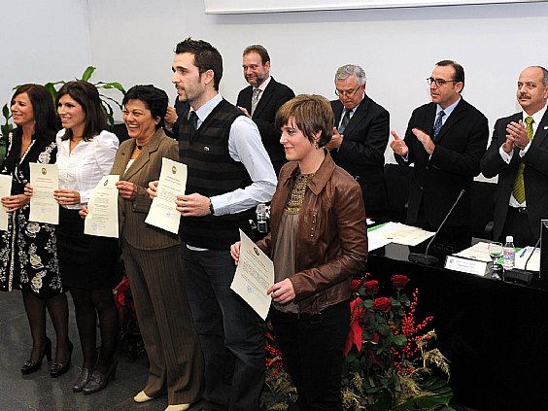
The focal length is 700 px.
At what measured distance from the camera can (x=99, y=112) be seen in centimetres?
371

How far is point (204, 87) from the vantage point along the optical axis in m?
3.06

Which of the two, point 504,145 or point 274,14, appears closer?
point 504,145

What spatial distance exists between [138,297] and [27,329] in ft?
5.28

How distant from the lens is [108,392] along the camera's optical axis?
393 cm

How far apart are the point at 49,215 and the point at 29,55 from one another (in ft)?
15.0

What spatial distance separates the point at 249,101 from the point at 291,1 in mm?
1226

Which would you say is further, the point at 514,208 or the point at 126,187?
the point at 514,208

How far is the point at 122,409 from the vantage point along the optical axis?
12.2 ft

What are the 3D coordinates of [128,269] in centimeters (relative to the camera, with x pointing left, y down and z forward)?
(74, 33, 359)

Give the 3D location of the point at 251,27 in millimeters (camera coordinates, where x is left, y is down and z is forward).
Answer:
(212, -1655, 6549)

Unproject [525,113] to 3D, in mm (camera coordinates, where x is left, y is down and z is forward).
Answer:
(-1449, -533, 4047)

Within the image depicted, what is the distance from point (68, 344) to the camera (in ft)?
13.7

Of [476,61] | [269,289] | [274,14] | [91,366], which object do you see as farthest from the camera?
[274,14]

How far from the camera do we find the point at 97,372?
3.96 metres

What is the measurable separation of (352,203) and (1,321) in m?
3.46

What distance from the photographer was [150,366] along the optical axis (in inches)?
157

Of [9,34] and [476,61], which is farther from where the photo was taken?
[9,34]

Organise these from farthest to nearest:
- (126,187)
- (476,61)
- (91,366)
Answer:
(476,61) > (91,366) > (126,187)

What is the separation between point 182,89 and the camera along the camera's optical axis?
304 cm

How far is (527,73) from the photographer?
12.7 feet

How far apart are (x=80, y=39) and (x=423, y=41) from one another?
14.4ft

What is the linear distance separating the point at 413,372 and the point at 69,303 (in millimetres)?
2982
